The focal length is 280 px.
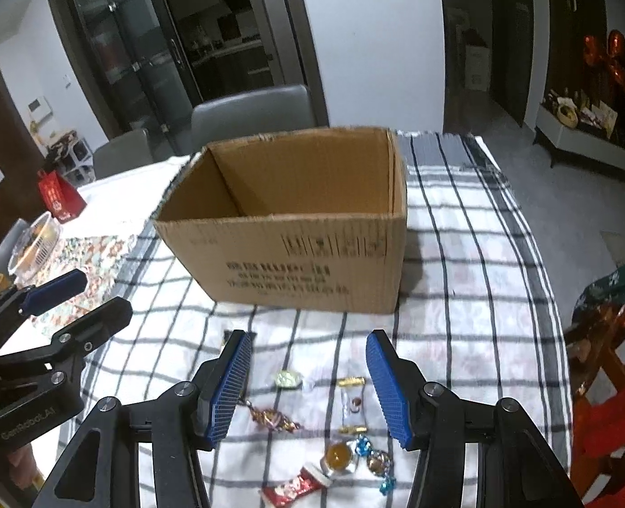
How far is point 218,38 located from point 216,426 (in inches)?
163.57

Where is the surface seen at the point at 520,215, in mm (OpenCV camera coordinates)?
(330, -63, 344)

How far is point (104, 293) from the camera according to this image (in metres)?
0.412

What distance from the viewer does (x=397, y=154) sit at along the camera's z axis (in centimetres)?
24.0

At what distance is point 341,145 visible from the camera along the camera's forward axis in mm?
297

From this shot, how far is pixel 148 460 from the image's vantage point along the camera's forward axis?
8.59 inches

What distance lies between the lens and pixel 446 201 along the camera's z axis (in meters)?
0.396

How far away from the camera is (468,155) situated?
0.469 m

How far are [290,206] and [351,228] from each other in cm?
20.5

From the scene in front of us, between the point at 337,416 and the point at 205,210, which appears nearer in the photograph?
the point at 337,416

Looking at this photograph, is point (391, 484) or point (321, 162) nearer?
point (391, 484)

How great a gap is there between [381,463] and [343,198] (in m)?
0.312

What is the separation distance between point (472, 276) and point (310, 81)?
1.232 meters

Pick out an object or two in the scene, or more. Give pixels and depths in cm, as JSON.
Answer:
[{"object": "red wrapper", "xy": [293, 488], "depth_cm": 18.3}, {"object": "cardboard box", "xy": [304, 262], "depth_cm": 23.9}, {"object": "checked cloth", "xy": [461, 267], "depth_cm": 31.8}, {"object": "jelly cup", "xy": [338, 457], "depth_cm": 20.3}]

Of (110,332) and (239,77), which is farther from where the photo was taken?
(239,77)

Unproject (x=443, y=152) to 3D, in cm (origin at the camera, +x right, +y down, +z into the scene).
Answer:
(26.3, -20.5, 48.4)

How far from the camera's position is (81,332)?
97 mm

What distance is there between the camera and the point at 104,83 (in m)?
1.236
